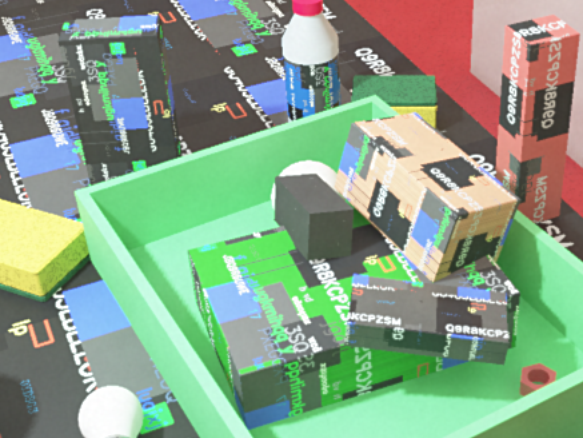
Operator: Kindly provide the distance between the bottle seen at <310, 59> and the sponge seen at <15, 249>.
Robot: Approx. 0.337 meters.
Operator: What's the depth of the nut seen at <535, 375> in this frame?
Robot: Approx. 0.760 meters.
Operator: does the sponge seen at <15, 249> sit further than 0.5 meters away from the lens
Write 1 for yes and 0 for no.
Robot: 1
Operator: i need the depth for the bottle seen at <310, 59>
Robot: Approx. 1.012 meters.
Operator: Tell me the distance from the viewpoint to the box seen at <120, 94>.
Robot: Approx. 0.921 meters.
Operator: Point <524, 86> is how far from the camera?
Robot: Approx. 0.831 meters.
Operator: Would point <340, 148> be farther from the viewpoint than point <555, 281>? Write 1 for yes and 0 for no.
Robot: 1
